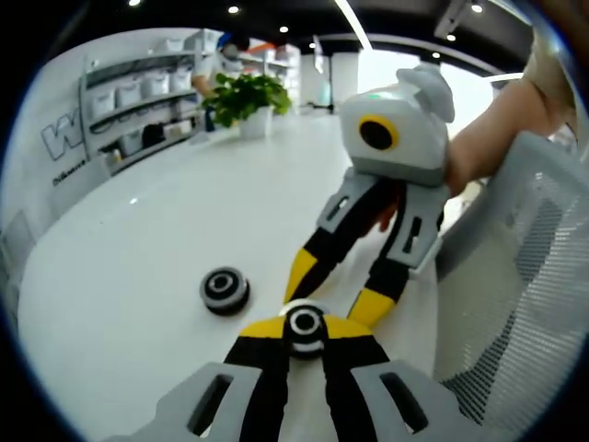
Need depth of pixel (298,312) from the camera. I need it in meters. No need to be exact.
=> 0.12 meters.
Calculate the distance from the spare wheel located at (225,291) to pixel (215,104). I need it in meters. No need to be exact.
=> 0.77 meters.
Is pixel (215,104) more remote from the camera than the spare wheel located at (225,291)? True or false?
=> True.
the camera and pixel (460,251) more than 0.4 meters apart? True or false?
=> False.
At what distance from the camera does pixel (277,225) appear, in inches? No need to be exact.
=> 10 inches.
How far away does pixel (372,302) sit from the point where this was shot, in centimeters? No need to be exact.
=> 11 centimeters.
